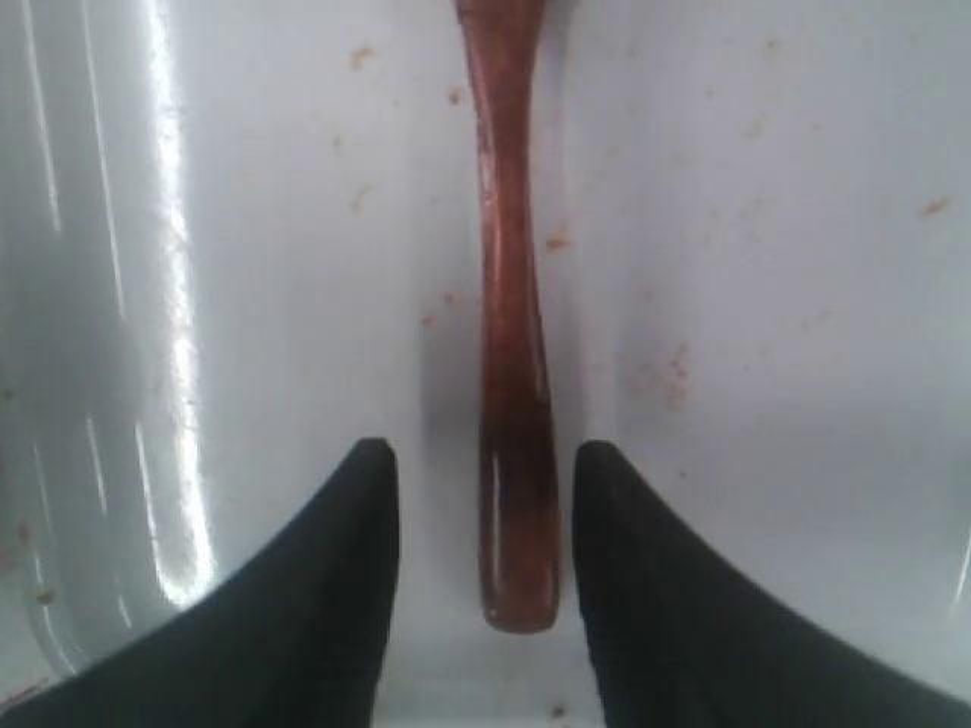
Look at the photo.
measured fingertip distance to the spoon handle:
1.1cm
